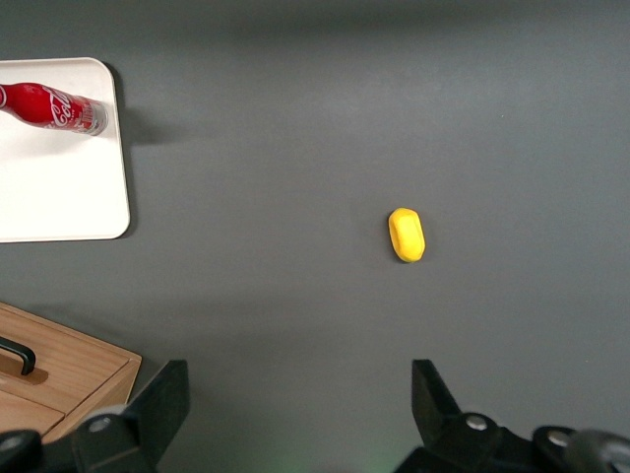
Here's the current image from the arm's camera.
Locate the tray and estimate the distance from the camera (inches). x=59, y=188, 23.0 inches
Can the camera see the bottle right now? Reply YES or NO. YES.
